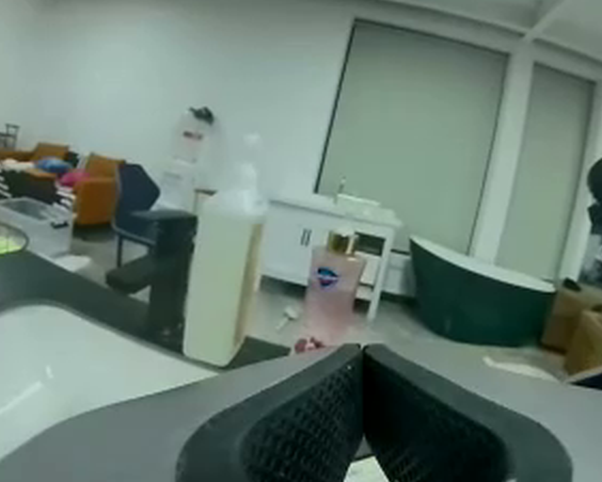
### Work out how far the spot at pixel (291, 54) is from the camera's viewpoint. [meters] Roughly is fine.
2.78 meters

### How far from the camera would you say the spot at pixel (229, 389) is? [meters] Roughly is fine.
0.09 meters

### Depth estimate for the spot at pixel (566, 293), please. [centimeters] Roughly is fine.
204 centimeters

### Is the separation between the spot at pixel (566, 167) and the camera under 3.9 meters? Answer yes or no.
yes

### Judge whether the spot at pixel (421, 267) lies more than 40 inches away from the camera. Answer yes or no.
yes

